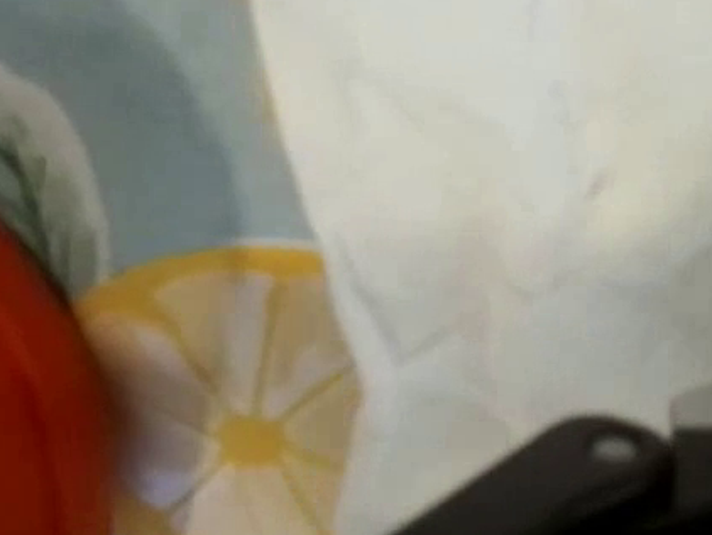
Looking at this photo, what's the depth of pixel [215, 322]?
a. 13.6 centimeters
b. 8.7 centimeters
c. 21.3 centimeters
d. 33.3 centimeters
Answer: c
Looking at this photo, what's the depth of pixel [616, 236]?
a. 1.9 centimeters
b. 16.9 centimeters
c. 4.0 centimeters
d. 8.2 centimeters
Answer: b
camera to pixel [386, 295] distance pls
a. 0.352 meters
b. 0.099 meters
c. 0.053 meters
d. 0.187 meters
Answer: d
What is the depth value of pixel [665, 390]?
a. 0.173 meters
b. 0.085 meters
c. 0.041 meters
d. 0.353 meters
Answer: a
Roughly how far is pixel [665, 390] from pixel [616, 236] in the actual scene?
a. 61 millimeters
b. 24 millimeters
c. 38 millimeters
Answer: b
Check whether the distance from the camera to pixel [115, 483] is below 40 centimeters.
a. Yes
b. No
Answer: a
